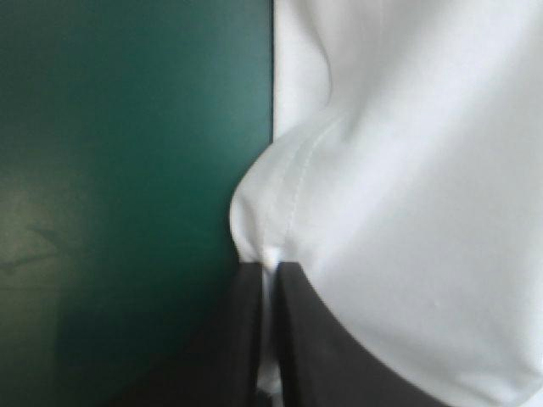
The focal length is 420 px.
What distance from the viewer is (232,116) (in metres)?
0.118

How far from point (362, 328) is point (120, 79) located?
0.099 metres

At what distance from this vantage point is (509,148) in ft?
0.437

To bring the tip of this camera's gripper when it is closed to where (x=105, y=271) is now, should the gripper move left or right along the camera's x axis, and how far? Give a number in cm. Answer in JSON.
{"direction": "left", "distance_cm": 4.5}

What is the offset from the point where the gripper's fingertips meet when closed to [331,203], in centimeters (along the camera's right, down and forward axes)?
(1.7, -2.5, 0.0)

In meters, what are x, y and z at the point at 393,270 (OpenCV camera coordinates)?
(0.037, 0.026, 0.126)

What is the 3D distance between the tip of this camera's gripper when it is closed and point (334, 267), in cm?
1.9

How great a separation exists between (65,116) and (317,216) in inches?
2.89

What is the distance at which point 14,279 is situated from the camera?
0.110 meters

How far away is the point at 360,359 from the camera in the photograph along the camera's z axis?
7.2cm

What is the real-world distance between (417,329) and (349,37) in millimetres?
89

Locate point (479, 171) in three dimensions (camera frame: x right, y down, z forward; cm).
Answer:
(6.6, -0.3, 13.2)

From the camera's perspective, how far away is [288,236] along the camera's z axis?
118mm

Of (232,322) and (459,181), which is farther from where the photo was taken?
(459,181)

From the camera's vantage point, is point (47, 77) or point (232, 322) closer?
point (232, 322)

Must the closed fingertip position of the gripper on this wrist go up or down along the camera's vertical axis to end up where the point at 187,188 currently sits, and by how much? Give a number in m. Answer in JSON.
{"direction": "up", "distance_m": 0.030}

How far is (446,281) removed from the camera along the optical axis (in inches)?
5.05

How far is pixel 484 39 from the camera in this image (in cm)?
13.1

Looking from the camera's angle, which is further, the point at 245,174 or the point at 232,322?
the point at 245,174

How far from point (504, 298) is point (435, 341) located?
0.083ft

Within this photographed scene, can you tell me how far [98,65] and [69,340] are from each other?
74 millimetres

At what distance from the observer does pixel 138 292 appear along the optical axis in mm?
115

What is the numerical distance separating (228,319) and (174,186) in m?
0.044

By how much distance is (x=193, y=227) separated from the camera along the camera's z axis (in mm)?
117

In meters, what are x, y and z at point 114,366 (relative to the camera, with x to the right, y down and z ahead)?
(-0.041, 0.050, 0.114)
